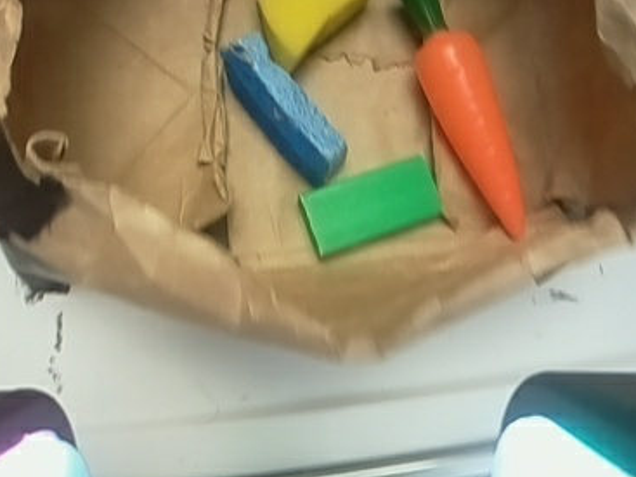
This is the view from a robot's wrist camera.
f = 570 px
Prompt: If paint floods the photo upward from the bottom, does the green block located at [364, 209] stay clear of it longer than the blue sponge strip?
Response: no

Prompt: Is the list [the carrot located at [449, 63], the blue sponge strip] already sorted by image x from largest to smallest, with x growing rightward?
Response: yes

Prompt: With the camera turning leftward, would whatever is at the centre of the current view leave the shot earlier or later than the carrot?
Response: later

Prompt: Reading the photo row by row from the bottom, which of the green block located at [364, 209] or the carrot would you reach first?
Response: the green block

